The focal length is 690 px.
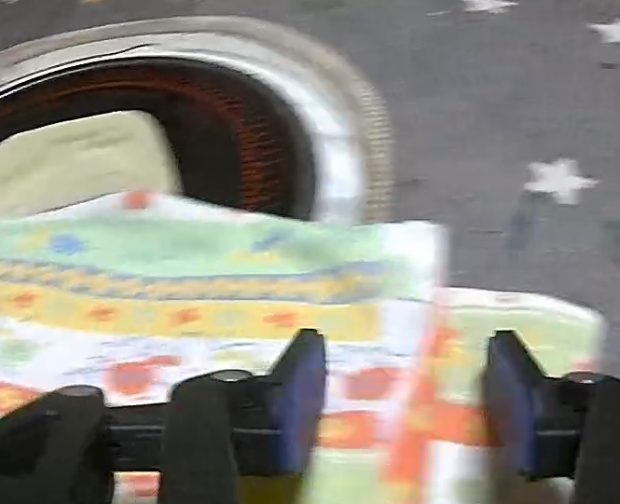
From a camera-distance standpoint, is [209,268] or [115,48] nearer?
[209,268]

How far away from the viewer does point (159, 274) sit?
214mm

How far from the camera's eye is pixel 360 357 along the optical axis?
6.85 inches

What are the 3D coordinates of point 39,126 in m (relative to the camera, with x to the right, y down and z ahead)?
(-0.135, -0.059, 0.322)

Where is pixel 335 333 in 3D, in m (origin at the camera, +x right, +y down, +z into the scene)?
(0.006, 0.022, 0.182)

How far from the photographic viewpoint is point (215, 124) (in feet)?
0.971

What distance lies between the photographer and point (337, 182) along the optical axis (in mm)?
253

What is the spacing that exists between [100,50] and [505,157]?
0.238 meters

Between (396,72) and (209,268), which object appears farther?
(396,72)

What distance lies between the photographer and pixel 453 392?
168 millimetres

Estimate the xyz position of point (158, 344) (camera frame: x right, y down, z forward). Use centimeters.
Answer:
(-4.3, 2.7, 19.4)

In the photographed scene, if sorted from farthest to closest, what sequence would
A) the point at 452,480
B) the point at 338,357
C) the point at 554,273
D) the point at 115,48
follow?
the point at 115,48, the point at 554,273, the point at 338,357, the point at 452,480

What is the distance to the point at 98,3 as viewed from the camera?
0.418 metres

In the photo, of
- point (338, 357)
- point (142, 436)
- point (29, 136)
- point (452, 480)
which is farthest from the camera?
point (29, 136)

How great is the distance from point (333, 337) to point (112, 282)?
0.251ft

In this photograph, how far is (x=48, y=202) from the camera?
0.885 feet

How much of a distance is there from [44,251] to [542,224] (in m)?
0.167

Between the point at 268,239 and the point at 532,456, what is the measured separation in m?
0.133

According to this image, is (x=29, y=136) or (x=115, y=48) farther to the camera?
(x=115, y=48)

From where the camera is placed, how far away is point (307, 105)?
292 mm

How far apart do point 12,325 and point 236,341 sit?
2.96 inches

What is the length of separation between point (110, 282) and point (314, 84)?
14.0 centimetres

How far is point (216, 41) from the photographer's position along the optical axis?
1.145 ft
